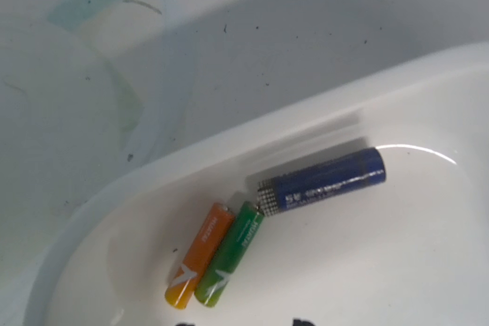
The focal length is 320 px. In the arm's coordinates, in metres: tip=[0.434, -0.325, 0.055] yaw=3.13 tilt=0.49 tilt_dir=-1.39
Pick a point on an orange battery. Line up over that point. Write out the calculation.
Orange battery: at (220, 217)
Going straight down, the gripper lands at: (254, 275)
Error right in the picture ≈ -0.013 m
Error up in the picture ≈ 0.023 m
Picture right, in the arm's axes = (cos(yaw), sin(yaw)) = (cos(3.13), sin(3.13)) = (-1.000, 0.012)
Picture up, in the arm's axes = (-sin(yaw), cos(yaw)) = (-0.012, -1.000)
Move = error right * picture right + error up * picture up = -0.013 * (-1.000, 0.012) + 0.023 * (-0.012, -1.000) = (0.013, -0.023) m
Target = tip + move = (0.434, -0.325) + (0.013, -0.023) = (0.447, -0.348) m
Distance to move = sqrt(0.013^2 + (-0.023)^2) = 0.026 m
Lined up before the move (within 0.02 m)? 0.026 >= 0.02, so no
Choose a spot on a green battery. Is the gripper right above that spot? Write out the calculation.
Green battery: at (248, 221)
Going straight down, the gripper lands at: (254, 275)
Error right in the picture ≈ -0.002 m
Error up in the picture ≈ 0.022 m
Picture right, in the arm's axes = (cos(yaw), sin(yaw)) = (cos(3.13), sin(3.13)) = (-1.000, 0.012)
Picture up, in the arm's axes = (-sin(yaw), cos(yaw)) = (-0.012, -1.000)
Move = error right * picture right + error up * picture up = -0.002 * (-1.000, 0.012) + 0.022 * (-0.012, -1.000) = (0.002, -0.022) m
Target = tip + move = (0.434, -0.325) + (0.002, -0.022) = (0.436, -0.347) m
Distance to move = sqrt(0.002^2 + (-0.022)^2) = 0.022 m
Lined up (within 0.02 m)? 0.022 >= 0.02, so no
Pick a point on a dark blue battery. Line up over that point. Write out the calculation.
Dark blue battery: at (351, 172)
Going straight down, the gripper lands at: (254, 275)
Error right in the picture ≈ 0.037 m
Error up in the picture ≈ 0.040 m
Picture right, in the arm's axes = (cos(yaw), sin(yaw)) = (cos(3.13), sin(3.13)) = (-1.000, 0.012)
Picture up, in the arm's axes = (-sin(yaw), cos(yaw)) = (-0.012, -1.000)
Move = error right * picture right + error up * picture up = 0.037 * (-1.000, 0.012) + 0.040 * (-0.012, -1.000) = (-0.037, -0.040) m
Target = tip + move = (0.434, -0.325) + (-0.037, -0.040) = (0.397, -0.365) m
Distance to move = sqrt((-0.037)^2 + (-0.040)^2) = 0.054 m
Lined up before the move (within 0.02 m)? 0.054 >= 0.02, so no
